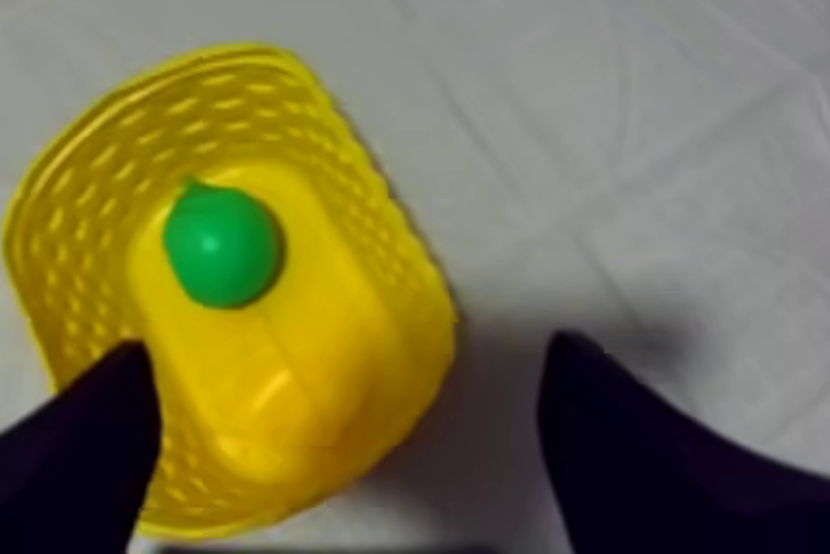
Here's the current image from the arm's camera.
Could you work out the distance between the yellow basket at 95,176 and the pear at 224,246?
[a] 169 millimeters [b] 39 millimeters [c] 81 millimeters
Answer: [c]
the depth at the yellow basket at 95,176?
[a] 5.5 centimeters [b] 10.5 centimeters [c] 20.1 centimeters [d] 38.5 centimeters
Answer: [d]
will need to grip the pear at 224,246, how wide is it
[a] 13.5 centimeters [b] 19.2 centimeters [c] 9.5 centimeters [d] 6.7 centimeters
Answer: [d]
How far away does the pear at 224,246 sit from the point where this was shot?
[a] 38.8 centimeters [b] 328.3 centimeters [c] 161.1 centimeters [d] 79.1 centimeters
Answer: [a]
